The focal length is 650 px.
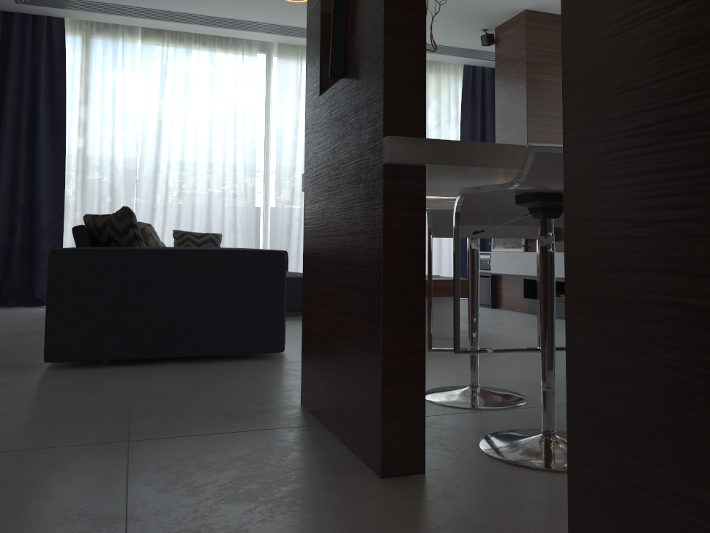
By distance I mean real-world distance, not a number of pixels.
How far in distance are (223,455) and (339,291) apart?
499 mm

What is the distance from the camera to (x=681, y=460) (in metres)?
0.67

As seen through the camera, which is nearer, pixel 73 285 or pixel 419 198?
pixel 419 198

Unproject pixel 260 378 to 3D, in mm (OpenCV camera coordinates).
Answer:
(-371, 434, 2592)

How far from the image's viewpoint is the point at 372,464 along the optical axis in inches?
60.1

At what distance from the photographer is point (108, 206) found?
590 cm

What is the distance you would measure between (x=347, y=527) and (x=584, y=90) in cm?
87

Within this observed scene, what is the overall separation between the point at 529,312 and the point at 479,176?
3846 millimetres

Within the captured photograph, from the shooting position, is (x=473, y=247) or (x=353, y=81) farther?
(x=473, y=247)

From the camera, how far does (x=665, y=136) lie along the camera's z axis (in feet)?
2.21

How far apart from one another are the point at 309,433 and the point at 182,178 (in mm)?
4662

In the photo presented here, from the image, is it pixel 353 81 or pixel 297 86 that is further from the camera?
pixel 297 86

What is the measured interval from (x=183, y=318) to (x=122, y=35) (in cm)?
404

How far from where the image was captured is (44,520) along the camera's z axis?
125cm

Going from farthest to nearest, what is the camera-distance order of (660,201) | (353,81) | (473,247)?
(473,247), (353,81), (660,201)

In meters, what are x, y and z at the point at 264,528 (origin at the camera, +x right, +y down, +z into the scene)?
(-0.16, 0.47, 1.22)

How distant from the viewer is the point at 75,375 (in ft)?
8.56

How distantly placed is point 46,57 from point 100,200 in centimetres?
136

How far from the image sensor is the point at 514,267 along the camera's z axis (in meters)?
5.41

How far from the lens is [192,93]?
6122mm

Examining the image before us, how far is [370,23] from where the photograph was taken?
1.54m

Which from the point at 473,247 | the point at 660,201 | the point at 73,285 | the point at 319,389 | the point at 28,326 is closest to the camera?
the point at 660,201

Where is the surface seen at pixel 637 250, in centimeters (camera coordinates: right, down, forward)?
(32, -2, 72)
